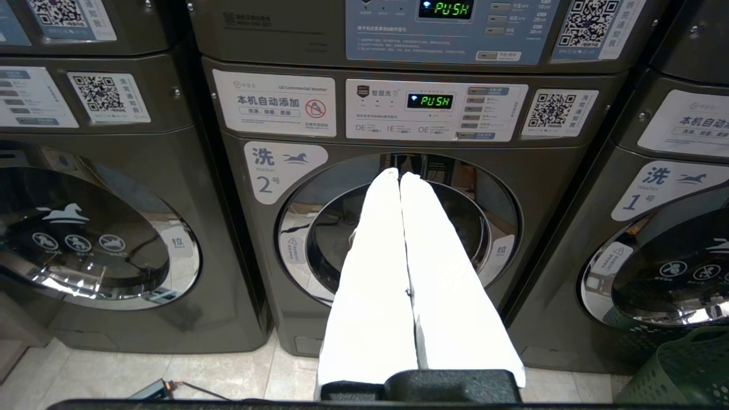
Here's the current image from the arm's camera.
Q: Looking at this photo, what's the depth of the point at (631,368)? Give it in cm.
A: 116.8 centimeters
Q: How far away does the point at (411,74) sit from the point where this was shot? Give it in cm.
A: 55.9 centimeters
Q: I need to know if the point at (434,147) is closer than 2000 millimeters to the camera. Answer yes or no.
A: yes
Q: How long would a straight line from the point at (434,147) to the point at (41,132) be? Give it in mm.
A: 685 millimeters
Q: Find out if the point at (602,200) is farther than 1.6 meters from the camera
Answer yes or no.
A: no
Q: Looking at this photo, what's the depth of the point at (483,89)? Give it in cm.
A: 57.6 centimeters
